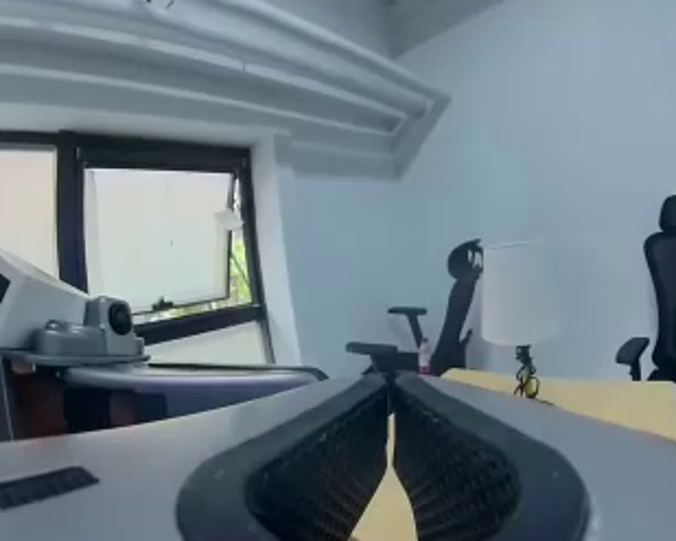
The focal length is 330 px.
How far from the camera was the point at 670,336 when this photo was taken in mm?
951

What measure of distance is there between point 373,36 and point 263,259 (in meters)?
1.736

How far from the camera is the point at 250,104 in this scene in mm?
1539

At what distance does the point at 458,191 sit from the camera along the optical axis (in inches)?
74.24

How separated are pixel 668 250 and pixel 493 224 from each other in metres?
0.930

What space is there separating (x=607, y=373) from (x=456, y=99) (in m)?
1.805

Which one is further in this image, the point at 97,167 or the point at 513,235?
the point at 513,235

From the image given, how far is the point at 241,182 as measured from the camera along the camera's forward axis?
1.783 meters

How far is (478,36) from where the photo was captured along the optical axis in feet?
5.203

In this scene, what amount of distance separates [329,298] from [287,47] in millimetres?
1275

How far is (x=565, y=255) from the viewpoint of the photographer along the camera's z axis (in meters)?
1.461

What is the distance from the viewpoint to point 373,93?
1.702m

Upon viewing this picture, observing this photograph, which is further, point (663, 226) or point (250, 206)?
point (250, 206)

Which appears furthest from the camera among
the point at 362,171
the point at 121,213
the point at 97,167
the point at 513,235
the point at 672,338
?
the point at 362,171

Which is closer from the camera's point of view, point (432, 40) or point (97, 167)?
point (97, 167)

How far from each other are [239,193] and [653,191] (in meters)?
2.117

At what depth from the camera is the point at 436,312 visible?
2146 mm

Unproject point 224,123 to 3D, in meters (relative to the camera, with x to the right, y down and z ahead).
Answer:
(-0.556, -0.673, 1.452)

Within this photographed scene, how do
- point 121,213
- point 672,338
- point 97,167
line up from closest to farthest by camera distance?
point 672,338 < point 97,167 < point 121,213

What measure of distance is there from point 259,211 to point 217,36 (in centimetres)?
89.4

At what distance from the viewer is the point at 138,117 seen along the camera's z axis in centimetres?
122.3

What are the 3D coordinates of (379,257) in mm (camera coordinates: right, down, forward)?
(259, -79, 2068)

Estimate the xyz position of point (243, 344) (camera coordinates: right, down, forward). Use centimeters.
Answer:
(-51.0, 40.7, 181.5)
